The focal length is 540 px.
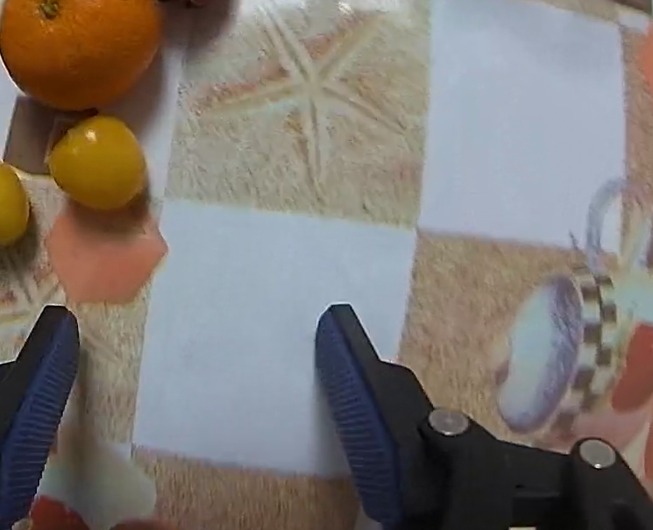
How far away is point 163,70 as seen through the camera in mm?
124

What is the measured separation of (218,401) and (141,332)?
2.6 cm

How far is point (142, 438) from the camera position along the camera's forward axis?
0.430ft

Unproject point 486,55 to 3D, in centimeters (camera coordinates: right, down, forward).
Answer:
(4.4, -5.3, 13.1)

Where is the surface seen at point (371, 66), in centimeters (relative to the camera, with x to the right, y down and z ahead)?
(1.3, -4.9, 12.9)

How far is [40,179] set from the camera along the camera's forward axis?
0.405 ft

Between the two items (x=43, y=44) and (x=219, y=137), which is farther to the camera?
(x=219, y=137)

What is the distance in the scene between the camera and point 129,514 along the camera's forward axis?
0.133m

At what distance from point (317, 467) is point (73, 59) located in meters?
0.115

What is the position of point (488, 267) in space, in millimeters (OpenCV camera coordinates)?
(42, 2, 135)

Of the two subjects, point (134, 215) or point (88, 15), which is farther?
point (134, 215)

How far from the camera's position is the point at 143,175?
11.8 centimetres

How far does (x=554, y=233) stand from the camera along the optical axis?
13.6 cm

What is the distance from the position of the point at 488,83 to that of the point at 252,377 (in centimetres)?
9.6

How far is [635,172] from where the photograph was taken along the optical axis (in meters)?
0.138

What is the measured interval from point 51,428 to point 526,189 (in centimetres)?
12.4

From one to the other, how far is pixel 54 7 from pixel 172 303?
7.5 cm

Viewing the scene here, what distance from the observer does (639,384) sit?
14.3 centimetres

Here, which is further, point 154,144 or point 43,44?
point 154,144

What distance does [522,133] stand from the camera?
133 millimetres

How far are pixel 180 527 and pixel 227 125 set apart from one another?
10.9 centimetres
